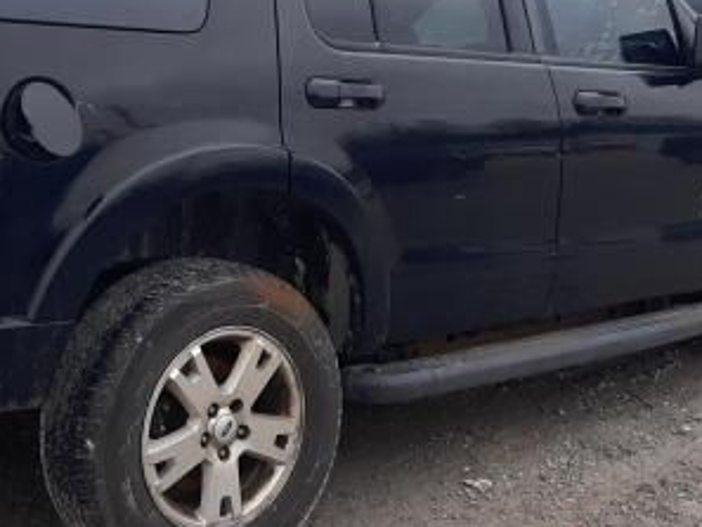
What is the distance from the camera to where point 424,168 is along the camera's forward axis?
3.13m

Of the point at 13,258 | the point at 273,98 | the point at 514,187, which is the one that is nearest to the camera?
the point at 13,258

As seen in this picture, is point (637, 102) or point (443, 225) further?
point (637, 102)

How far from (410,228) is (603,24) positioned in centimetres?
129

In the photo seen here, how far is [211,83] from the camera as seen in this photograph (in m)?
2.66

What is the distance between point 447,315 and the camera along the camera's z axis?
3340mm

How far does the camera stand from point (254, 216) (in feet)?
9.64

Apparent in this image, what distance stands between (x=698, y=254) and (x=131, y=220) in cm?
239

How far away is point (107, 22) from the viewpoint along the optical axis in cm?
249

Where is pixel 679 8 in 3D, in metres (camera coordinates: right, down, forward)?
(1.15, -0.91, 4.18)

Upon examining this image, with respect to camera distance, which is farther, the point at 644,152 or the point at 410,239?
the point at 644,152

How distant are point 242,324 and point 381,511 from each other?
0.91 metres

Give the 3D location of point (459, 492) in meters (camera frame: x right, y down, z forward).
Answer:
(0.32, 0.68, 3.51)

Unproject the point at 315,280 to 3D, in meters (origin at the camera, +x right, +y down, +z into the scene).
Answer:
(-0.10, 0.04, 3.11)

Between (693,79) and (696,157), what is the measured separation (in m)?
0.28

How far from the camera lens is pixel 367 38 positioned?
10.1 feet

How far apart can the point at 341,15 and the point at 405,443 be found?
4.98 feet

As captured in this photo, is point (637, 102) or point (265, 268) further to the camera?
point (637, 102)

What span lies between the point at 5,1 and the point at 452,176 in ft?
4.47

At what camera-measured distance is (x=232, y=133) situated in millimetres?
2686

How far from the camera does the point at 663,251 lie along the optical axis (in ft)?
13.2

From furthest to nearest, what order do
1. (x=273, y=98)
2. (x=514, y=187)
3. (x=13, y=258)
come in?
(x=514, y=187), (x=273, y=98), (x=13, y=258)

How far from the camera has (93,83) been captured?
7.98 ft
